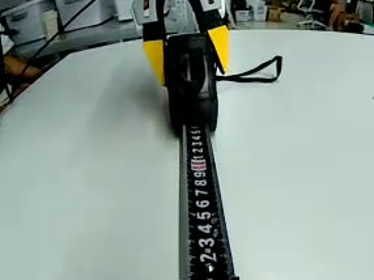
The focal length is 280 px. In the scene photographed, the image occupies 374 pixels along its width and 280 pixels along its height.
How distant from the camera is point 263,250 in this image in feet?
0.486

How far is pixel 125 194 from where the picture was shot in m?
0.202

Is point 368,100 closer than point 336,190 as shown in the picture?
No

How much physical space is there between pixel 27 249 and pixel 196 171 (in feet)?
0.445

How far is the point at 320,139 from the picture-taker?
0.235m

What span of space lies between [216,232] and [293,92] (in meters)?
0.240

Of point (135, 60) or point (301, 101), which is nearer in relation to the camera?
point (301, 101)

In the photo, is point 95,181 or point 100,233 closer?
point 100,233

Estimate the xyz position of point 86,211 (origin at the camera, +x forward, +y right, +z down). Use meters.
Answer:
(0.190, -0.075, 0.051)

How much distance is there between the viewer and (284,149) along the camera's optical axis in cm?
22.8

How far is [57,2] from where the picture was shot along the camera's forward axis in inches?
49.09

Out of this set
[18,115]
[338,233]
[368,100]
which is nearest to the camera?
[338,233]

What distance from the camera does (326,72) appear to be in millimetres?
382

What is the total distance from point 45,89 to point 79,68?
0.099m

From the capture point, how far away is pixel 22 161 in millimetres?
257

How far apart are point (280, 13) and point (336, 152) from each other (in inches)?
198.71

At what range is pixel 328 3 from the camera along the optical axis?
3.774 meters

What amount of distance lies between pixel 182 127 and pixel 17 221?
6.46 inches

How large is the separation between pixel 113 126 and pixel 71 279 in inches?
7.13

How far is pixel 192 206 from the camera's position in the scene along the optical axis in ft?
0.548

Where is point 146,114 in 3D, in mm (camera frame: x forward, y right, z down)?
(309, -45, -29)

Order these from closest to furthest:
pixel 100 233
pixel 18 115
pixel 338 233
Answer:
1. pixel 338 233
2. pixel 100 233
3. pixel 18 115

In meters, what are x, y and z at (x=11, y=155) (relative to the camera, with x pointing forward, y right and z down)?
(0.270, -0.202, 0.014)
